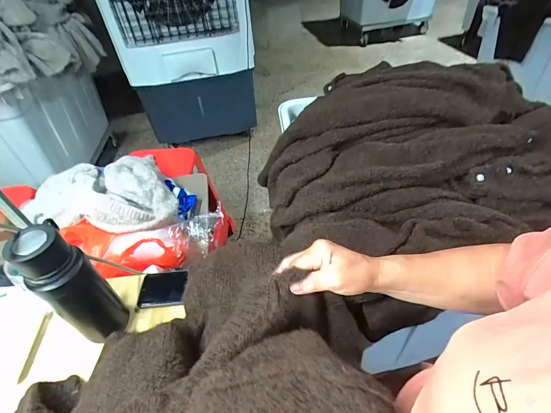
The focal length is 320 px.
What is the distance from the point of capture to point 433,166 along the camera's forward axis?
2.115 ft

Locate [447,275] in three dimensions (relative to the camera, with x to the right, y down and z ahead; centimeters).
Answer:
(19.2, 7.7, 35.6)

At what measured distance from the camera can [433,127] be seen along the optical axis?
690 millimetres

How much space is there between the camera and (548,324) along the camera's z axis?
22.6cm

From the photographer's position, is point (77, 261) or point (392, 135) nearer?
point (77, 261)

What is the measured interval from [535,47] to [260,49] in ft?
5.729

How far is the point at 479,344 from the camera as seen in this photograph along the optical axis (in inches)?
9.99

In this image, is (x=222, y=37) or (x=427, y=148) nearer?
(x=427, y=148)

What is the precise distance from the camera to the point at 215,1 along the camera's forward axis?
1.726 m

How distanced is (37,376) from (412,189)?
2.542ft

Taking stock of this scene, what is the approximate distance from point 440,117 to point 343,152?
0.728 ft

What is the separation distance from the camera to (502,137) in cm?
66.5

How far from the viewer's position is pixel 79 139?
165.2 centimetres

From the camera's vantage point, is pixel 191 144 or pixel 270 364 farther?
pixel 191 144

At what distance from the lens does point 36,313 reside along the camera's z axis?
1.968ft

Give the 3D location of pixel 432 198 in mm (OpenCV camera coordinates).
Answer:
(316, -16, 648)

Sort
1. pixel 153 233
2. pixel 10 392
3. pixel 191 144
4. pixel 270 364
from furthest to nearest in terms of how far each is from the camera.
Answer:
pixel 191 144 → pixel 153 233 → pixel 10 392 → pixel 270 364

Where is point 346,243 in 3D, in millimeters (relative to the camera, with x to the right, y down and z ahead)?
(137, 71, 619)

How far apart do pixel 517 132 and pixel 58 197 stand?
116.3 centimetres

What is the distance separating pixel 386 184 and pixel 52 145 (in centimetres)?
151.6

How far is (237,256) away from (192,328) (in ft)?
0.510

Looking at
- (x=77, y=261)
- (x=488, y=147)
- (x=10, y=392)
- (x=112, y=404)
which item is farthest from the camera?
(x=488, y=147)

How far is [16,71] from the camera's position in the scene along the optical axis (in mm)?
1235
